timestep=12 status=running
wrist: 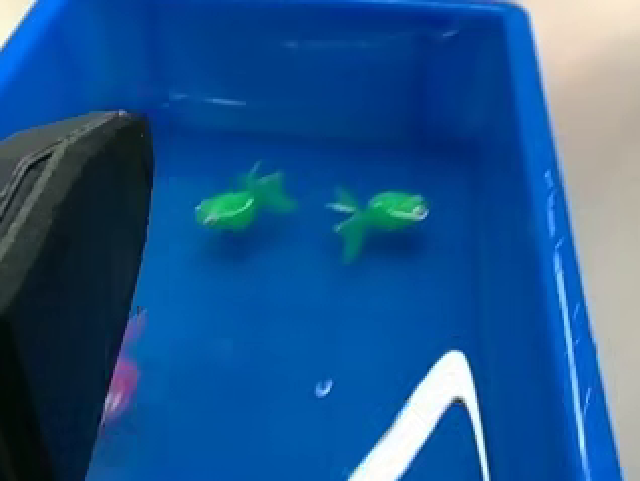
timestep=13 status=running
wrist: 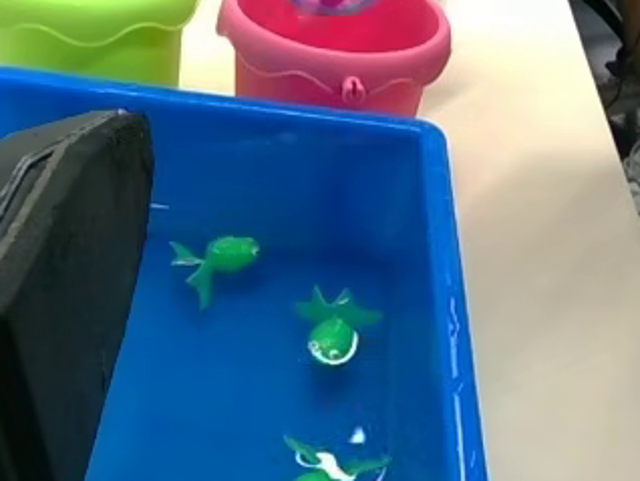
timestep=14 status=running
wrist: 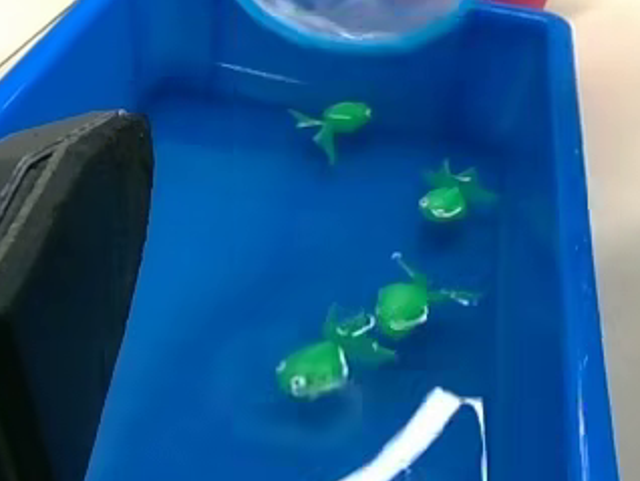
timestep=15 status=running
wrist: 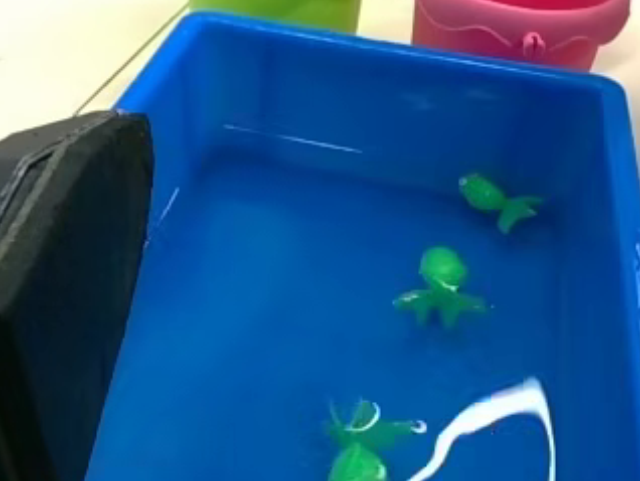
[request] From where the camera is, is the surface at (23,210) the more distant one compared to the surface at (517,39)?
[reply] Nope
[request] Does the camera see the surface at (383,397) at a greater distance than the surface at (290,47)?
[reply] Nope
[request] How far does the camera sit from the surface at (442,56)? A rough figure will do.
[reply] The z-distance from the camera to the surface at (442,56) is 33 cm.
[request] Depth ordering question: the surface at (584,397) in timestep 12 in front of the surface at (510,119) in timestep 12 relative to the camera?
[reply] Yep
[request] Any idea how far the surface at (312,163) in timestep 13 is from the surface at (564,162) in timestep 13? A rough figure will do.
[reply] Between the surface at (312,163) in timestep 13 and the surface at (564,162) in timestep 13, the distance is 20 cm.
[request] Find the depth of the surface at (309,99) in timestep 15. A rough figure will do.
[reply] Looking through the camera, the surface at (309,99) in timestep 15 is about 35 cm away.
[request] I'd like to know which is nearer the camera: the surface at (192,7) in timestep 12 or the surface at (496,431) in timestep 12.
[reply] Between the surface at (192,7) in timestep 12 and the surface at (496,431) in timestep 12, the lens is nearest to the surface at (496,431) in timestep 12.
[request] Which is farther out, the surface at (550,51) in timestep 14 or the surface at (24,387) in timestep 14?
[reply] For the surface at (550,51) in timestep 14 versus the surface at (24,387) in timestep 14, the deeper object is the surface at (550,51) in timestep 14.
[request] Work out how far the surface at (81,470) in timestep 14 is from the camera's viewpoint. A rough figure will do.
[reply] From where the picture was taken, the surface at (81,470) in timestep 14 is about 8 cm away.
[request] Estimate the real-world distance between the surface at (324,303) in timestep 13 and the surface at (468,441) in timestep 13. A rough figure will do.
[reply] A string stretched from the surface at (324,303) in timestep 13 to the surface at (468,441) in timestep 13 would measure 13 cm.
